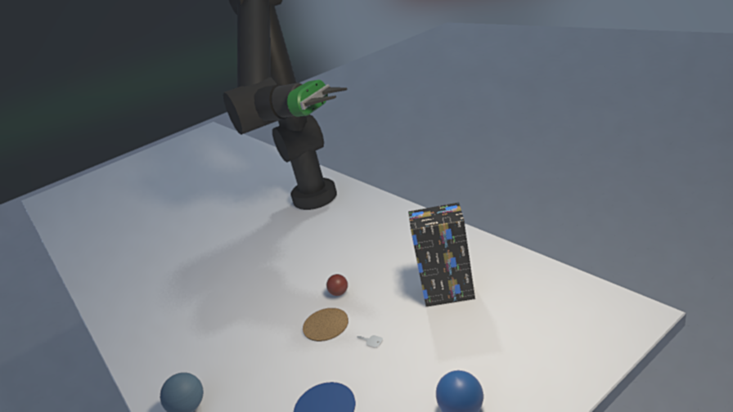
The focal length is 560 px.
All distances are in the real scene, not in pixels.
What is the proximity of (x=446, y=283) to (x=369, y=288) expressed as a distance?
0.573ft

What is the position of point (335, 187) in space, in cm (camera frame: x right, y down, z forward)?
(-8.0, -4.8, 145.8)

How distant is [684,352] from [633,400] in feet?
0.93

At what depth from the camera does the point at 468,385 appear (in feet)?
2.47

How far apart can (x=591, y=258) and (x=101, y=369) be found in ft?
7.17

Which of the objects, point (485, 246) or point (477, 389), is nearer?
point (477, 389)

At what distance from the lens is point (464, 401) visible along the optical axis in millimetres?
745

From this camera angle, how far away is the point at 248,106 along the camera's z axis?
1.10 meters

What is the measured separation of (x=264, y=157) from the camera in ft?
5.91

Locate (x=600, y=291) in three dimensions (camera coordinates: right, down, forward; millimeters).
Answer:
(399, 146, 947)

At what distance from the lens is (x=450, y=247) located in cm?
94.1

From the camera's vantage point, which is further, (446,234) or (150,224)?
(150,224)

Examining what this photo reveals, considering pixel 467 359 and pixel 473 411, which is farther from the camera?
pixel 467 359

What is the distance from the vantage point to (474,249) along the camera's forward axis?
1.13m

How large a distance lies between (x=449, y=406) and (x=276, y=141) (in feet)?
2.73

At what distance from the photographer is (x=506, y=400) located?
0.79m

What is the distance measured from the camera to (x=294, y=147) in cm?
133.8
